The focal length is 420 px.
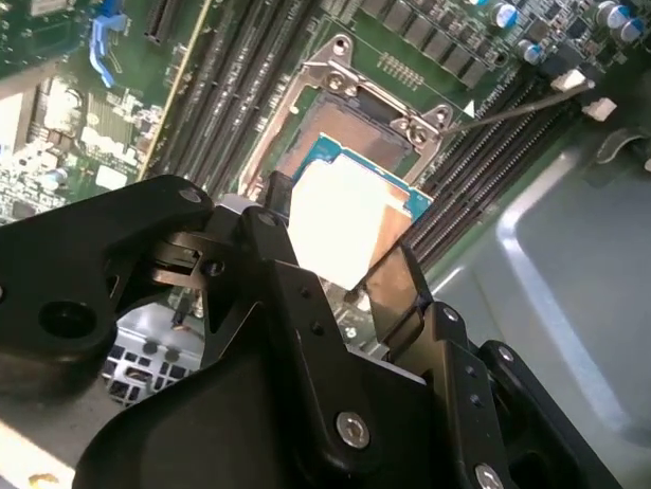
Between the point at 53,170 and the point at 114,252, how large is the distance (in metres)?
0.169

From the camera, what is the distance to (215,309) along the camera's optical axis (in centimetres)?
10.5

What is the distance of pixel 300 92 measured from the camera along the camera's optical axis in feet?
0.611

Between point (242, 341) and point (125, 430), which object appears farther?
point (242, 341)

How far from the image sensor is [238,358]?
7.4 cm

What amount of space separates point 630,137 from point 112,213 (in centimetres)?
19.7

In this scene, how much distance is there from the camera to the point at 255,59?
177 millimetres

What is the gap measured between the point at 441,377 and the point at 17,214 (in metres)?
0.240

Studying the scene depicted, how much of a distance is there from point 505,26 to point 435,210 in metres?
0.090

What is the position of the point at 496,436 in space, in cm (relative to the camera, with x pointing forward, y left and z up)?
(8.0, -3.3, -3.7)

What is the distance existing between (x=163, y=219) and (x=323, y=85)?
0.118m

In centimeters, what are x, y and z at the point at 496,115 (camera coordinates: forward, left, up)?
(19.2, -7.9, 5.9)

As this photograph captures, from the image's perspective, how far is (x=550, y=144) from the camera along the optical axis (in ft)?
0.652

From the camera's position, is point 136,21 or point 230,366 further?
point 136,21

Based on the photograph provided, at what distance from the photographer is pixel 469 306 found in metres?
0.220

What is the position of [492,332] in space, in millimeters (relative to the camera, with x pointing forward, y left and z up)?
(197, -79, -42)

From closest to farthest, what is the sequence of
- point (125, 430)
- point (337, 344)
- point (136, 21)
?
1. point (125, 430)
2. point (337, 344)
3. point (136, 21)

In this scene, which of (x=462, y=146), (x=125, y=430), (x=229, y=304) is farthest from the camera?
(x=462, y=146)

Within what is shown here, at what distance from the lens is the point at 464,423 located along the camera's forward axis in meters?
0.079

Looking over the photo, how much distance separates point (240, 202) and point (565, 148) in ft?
0.549

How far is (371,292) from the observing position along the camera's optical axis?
0.151 m

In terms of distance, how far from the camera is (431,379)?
9.7cm

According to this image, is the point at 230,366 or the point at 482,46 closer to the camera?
the point at 230,366
